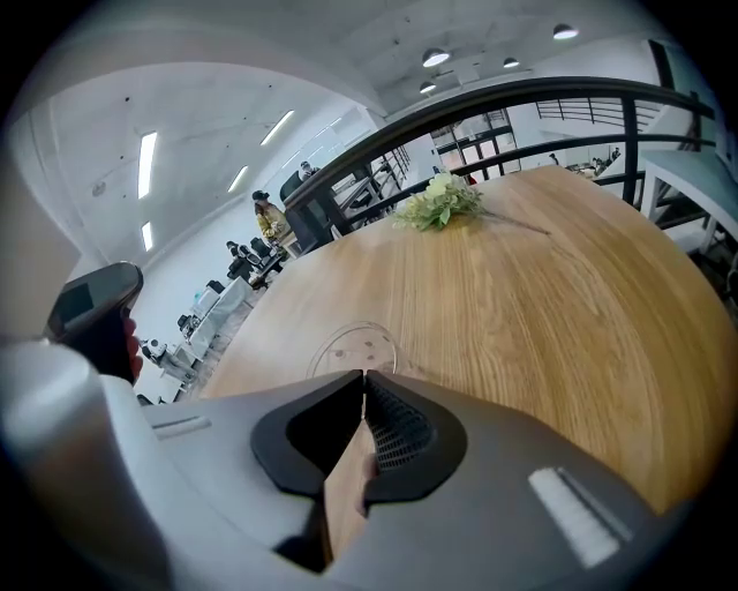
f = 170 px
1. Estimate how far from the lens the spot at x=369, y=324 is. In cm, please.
about 27.7 cm
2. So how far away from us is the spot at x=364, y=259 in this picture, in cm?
about 44.4 cm
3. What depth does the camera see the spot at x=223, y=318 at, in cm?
about 211.1 cm
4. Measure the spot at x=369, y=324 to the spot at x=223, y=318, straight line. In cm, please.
about 283.7 cm
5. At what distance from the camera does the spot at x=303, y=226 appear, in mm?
about 1358 mm
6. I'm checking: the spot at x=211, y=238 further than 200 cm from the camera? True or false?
true
